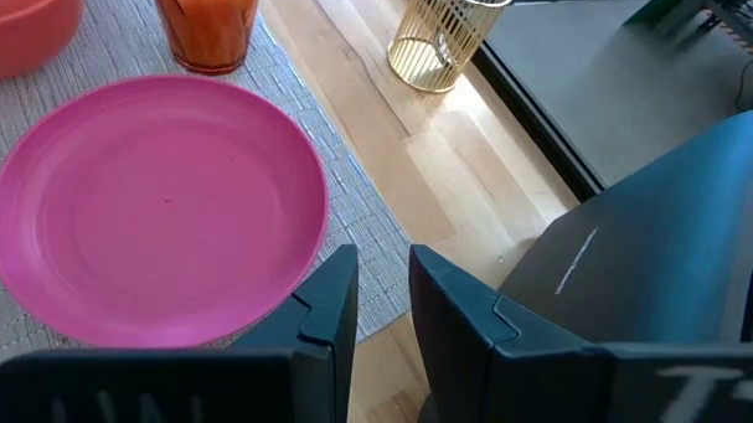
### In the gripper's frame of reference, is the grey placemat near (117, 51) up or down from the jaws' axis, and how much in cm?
5.5 up

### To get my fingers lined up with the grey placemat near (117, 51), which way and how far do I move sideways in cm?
20.5 left

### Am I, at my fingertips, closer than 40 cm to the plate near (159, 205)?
Yep.

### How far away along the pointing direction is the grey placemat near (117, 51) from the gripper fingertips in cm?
25.2

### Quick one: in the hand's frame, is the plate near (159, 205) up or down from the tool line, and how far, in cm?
4.2 down

